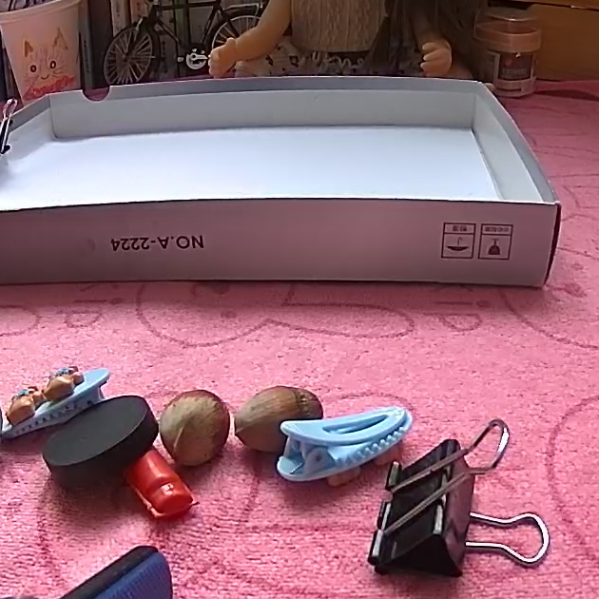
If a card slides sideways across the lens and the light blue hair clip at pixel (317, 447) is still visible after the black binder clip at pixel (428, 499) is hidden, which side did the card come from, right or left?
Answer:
right
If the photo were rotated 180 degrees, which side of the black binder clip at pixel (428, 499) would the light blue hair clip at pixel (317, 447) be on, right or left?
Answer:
right
